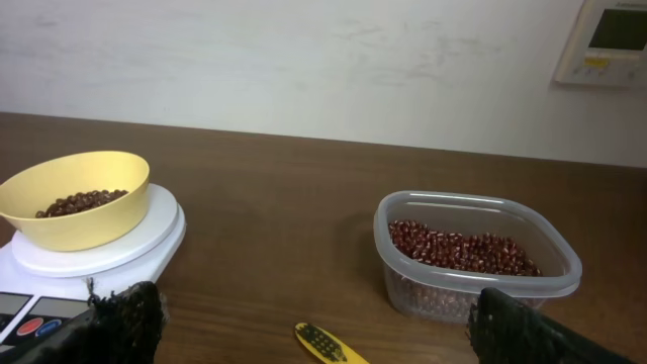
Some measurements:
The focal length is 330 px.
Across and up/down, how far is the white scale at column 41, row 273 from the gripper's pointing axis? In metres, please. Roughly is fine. To center the white scale at column 41, row 273 on the tool axis, the gripper moves 0.24 meters to the left and 0.11 meters down.
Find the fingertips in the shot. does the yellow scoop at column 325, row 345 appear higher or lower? The yellow scoop at column 325, row 345 is lower in the shot.
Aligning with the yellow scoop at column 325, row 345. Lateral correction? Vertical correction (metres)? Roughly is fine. Translate 0.00 meters to the right and 0.15 meters down.
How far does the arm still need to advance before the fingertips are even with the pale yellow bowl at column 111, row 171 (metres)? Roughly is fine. That'd be 0.25 meters.
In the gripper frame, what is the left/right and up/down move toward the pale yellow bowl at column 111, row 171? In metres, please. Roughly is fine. The sideways and vertical offset from the gripper's axis to the pale yellow bowl at column 111, row 171 is 0.23 meters to the left and 0.07 meters down.
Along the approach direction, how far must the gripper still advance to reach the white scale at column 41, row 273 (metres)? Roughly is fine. Estimated 0.14 meters.
